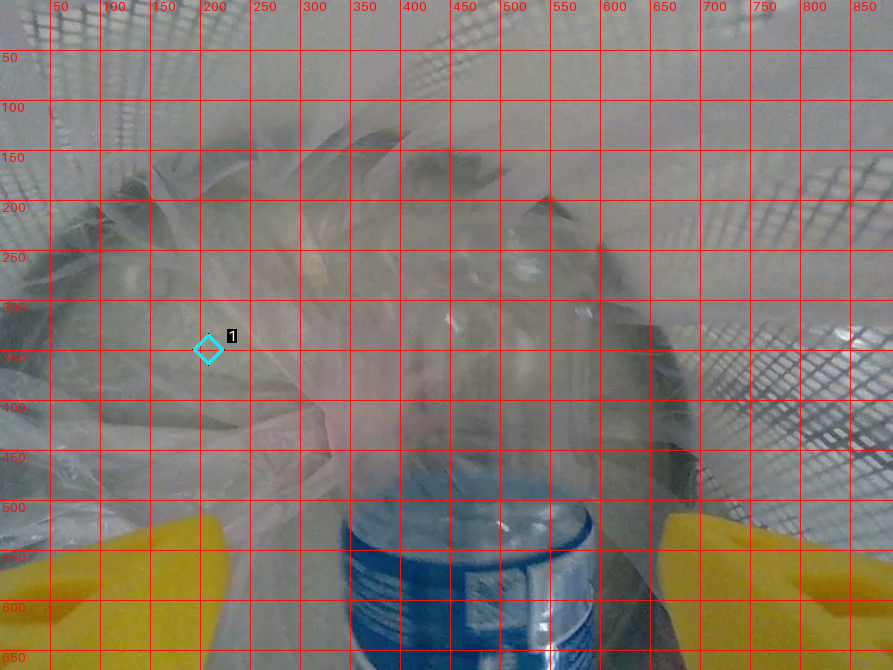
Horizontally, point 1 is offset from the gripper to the left.
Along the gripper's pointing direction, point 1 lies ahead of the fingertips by 8 cm.
